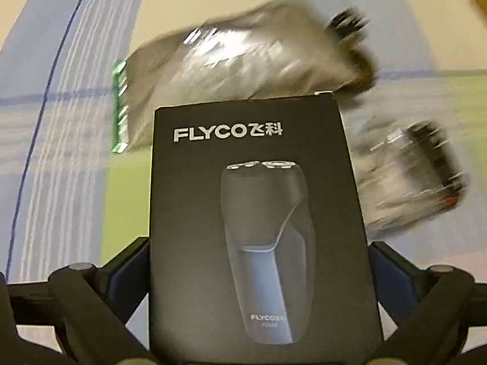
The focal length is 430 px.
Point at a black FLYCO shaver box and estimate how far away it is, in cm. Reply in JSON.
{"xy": [259, 262], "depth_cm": 12.6}
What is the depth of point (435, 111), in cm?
35.3
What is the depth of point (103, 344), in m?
0.066
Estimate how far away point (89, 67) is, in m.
0.365
